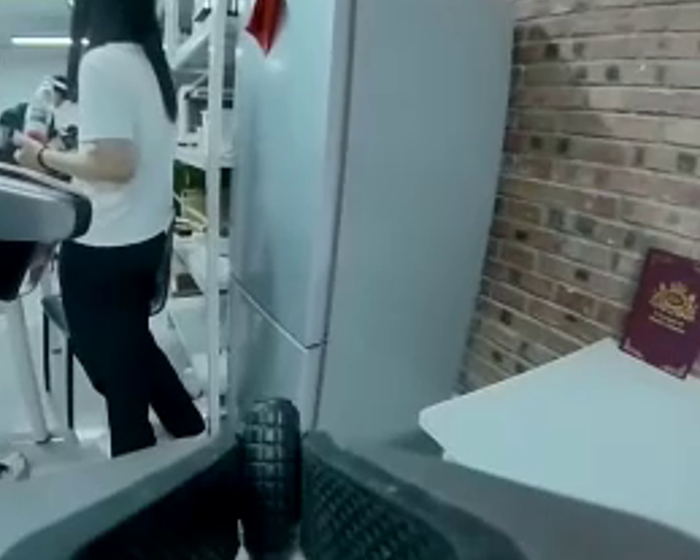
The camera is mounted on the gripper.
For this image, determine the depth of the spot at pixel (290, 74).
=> 76.3 cm
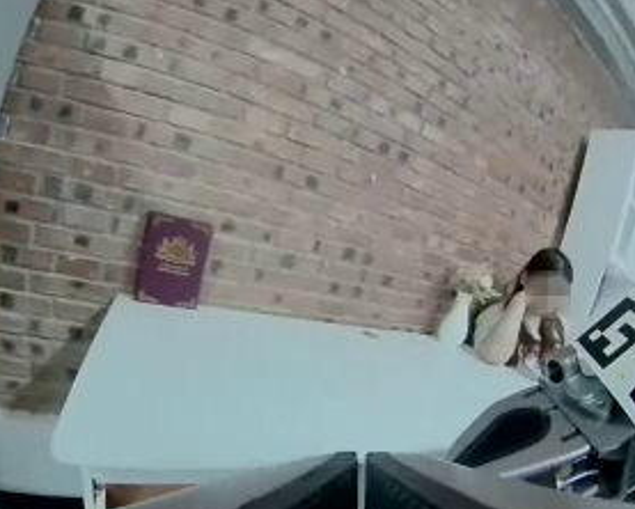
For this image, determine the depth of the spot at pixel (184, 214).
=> 83.4 cm
